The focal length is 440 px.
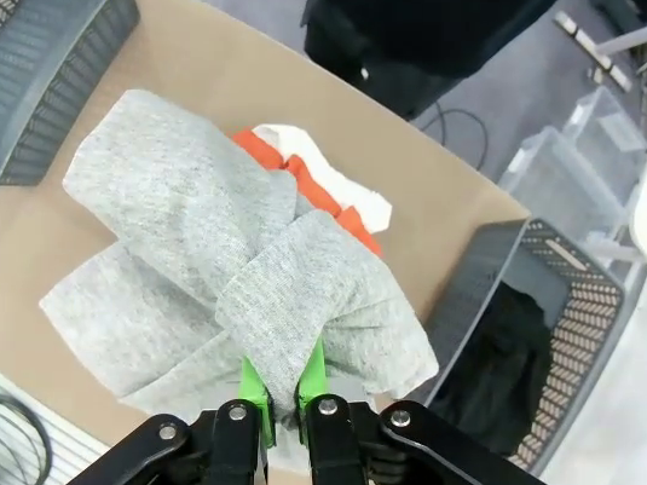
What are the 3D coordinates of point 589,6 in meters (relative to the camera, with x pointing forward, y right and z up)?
(1.623, 1.287, 1.127)

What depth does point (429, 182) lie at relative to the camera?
0.582 meters

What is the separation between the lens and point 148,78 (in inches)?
20.25

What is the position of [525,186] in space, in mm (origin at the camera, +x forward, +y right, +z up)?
(1491, 739, 203)

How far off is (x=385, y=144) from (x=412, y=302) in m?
0.215

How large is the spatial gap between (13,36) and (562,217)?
1743mm

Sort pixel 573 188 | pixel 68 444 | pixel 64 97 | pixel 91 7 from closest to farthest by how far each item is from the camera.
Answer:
1. pixel 64 97
2. pixel 91 7
3. pixel 68 444
4. pixel 573 188

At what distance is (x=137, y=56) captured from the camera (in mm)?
510

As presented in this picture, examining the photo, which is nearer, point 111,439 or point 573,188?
point 111,439

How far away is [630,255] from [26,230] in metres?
1.305

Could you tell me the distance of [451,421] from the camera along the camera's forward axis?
20.54 inches

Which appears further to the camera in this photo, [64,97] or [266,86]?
[266,86]

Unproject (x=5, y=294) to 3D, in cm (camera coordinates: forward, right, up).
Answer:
(49.3, -43.7, -7.1)

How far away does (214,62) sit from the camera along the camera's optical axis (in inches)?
20.79

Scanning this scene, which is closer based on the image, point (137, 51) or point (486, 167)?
point (137, 51)

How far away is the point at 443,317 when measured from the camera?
0.554 metres

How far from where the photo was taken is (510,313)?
1.800ft

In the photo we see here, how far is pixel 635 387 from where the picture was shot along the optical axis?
1425 mm

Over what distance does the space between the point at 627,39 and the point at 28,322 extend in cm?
214.2

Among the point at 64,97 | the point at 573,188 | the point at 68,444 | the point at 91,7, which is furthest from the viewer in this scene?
the point at 573,188

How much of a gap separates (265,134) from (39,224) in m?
0.325

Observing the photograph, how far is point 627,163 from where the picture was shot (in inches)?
65.53

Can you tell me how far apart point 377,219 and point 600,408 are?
1696mm
